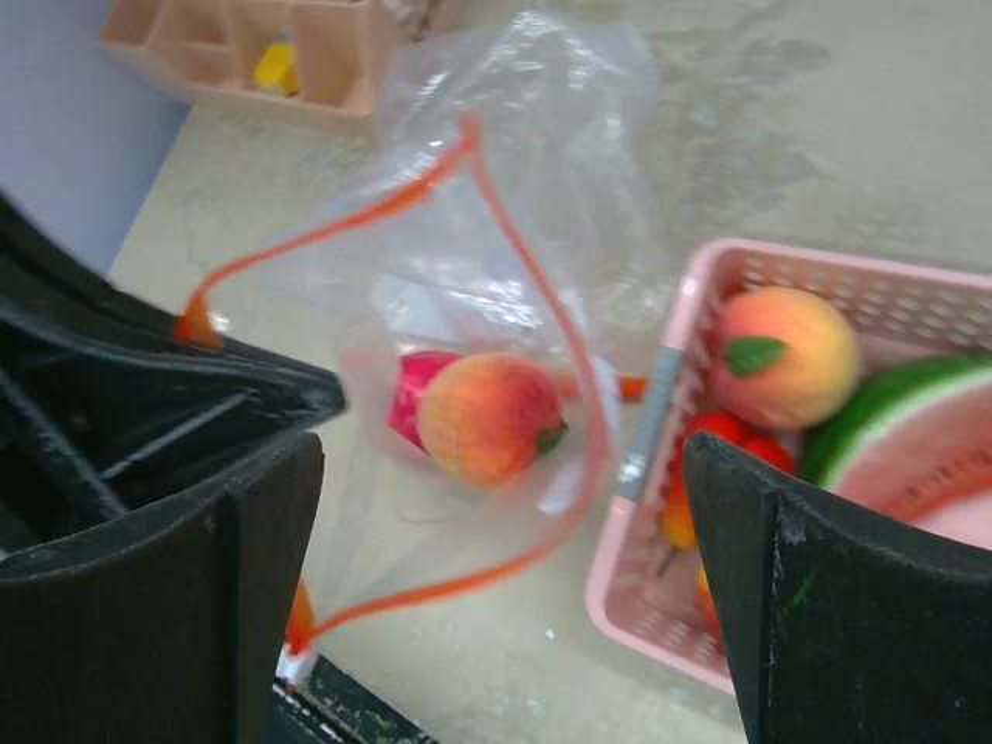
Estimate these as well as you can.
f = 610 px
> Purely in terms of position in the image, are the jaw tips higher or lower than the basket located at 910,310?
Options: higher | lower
lower
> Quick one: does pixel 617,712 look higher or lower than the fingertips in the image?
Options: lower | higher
lower
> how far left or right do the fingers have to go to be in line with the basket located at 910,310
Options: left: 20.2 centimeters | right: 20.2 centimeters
right: 20.2 centimeters
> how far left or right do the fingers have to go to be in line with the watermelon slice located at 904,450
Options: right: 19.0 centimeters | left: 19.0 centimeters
right: 19.0 centimeters
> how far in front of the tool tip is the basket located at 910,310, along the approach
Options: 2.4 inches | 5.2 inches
5.2 inches
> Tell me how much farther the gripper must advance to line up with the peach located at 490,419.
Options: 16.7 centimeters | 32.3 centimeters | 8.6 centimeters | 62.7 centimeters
8.6 centimeters
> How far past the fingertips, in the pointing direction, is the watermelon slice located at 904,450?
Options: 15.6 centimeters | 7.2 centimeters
7.2 centimeters
